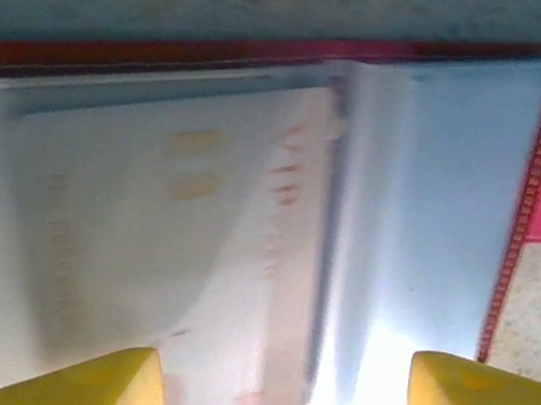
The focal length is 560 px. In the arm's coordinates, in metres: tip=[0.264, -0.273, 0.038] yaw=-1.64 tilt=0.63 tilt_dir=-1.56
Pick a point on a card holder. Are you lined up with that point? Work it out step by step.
Card holder: at (206, 248)
Where the gripper would land if lowered straight down: (235, 328)
Error right in the picture: about -0.004 m
Error up in the picture: about 0.020 m
Picture right, in the arm's axes = (cos(yaw), sin(yaw)) = (cos(-1.64), sin(-1.64)) = (-0.069, -0.998)
Picture up, in the arm's axes = (-sin(yaw), cos(yaw)) = (0.998, -0.069)
Move = error right * picture right + error up * picture up = -0.004 * (-0.069, -0.998) + 0.020 * (0.998, -0.069) = (0.020, 0.003) m
Goal = tip + move = (0.264, -0.273) + (0.020, 0.003) = (0.284, -0.270) m
Length of the move = sqrt(0.020^2 + 0.003^2) = 0.02022 m
Lined up (within 0.02 m)? 0.02022 >= 0.02, so no
